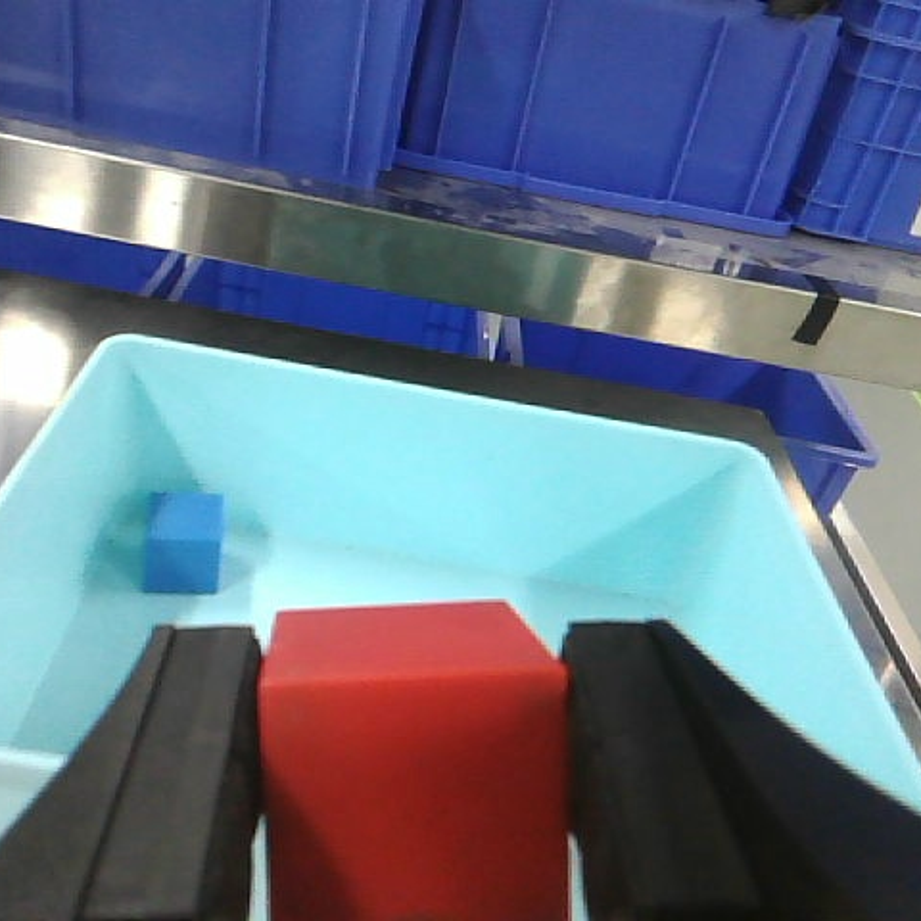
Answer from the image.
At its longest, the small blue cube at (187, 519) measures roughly 46 millimeters.
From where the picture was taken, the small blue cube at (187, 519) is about 433 millimeters away.
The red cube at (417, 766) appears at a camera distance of 100 millimeters.
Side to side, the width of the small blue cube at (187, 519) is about 32 millimeters.
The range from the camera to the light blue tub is 472 millimeters.
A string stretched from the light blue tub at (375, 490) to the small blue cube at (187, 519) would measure 94 millimeters.
